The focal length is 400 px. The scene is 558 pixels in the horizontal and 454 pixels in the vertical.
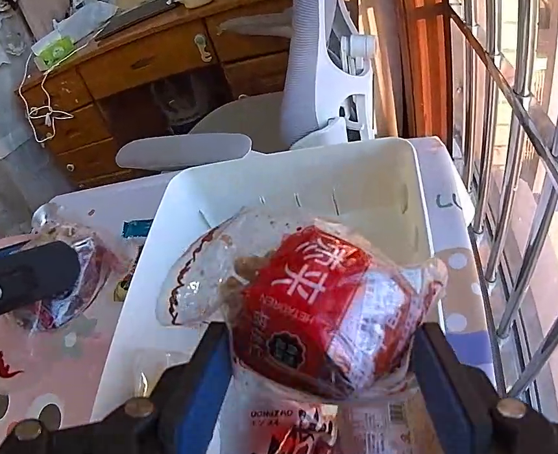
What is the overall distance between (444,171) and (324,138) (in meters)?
0.248

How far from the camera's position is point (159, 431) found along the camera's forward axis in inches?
2.88

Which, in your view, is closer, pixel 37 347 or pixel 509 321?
pixel 37 347

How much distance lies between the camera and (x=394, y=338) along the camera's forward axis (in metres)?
0.104

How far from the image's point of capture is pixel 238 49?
104.6cm

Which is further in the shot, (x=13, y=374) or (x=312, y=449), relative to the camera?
(x=13, y=374)

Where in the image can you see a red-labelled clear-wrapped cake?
(322,312)

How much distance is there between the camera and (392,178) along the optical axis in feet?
1.230

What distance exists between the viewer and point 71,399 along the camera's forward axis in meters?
0.359

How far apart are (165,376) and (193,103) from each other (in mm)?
1600

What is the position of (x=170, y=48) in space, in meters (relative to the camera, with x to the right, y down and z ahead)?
(-0.330, -0.522, 1.060)

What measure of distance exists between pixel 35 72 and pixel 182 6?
63.5 cm

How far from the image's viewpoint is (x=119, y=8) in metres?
1.412

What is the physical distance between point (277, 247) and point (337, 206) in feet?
0.976

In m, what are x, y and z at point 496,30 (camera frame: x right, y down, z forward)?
(0.281, -0.264, 0.422)

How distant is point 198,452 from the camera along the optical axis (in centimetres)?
7.8

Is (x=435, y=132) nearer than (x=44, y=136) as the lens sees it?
Yes

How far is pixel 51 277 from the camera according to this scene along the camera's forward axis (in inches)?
5.03
